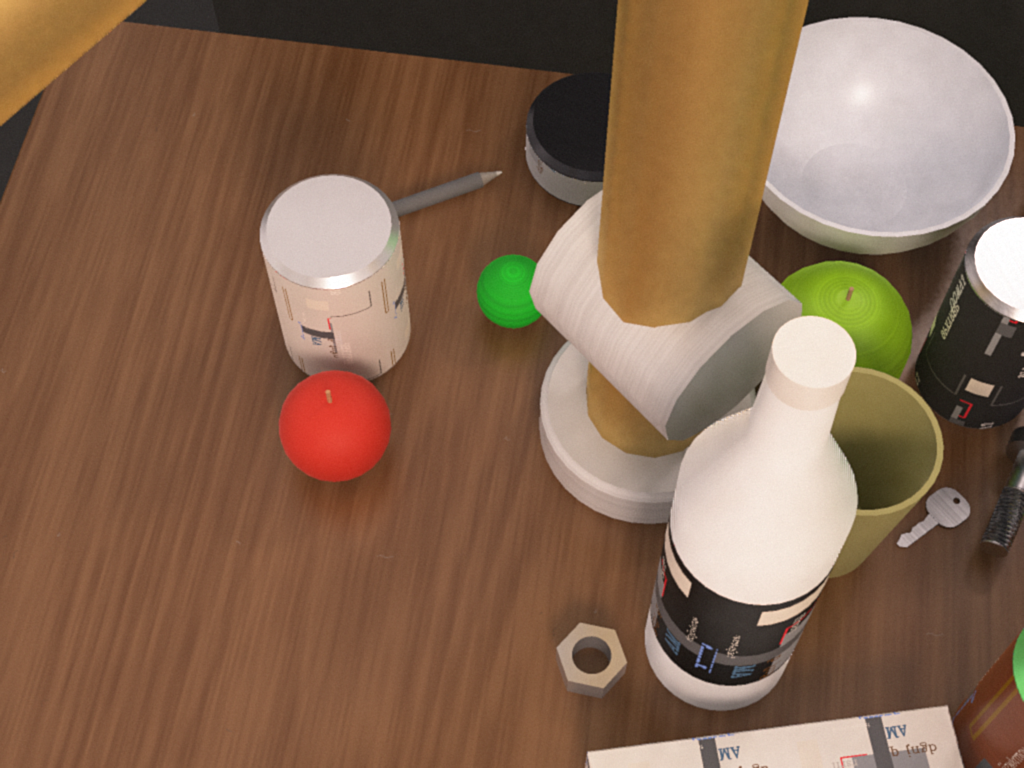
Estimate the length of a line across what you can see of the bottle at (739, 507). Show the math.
Physical size: about 7.3 cm
Edge pixels: (675, 493), (848, 532)
Apparent size = sqrt((848 - 675)^2 + (532 - 493)^2) = 177 px
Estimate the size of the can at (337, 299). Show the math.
Physical size: about 11.2 cm
Edge pixels: (323, 175), (345, 370)
Apparent size = sqrt((345 - 323)^2 + (370 - 175)^2) = 196 px
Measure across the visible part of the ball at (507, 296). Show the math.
Physical size: about 4.1 cm
Edge pixels: (504, 256), (511, 327)
Apparent size = sqrt((511 - 504)^2 + (327 - 256)^2) = 71 px
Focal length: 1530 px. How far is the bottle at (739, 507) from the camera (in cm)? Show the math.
Distance = focal length * physical size / apparent size = 1530 * 7.3 / 177 = 63.1 cm
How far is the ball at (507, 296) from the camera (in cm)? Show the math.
Distance = focal length * physical size / apparent size = 1530 * 4.1 / 71 = 88.4 cm
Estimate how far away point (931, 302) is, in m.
0.916
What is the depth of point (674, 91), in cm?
57.0
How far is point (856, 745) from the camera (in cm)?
74.6
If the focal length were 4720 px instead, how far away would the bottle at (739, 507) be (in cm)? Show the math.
Distance = focal length * physical size / apparent size = 4720 * 7.3 / 177 = 194.7 cm
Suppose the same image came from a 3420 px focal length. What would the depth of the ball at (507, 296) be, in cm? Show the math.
Distance = focal length * physical size / apparent size = 3420 * 4.1 / 71 = 197.5 cm
